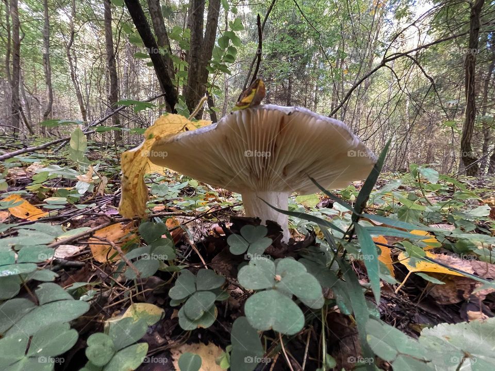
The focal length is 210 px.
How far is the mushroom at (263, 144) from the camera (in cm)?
12.0
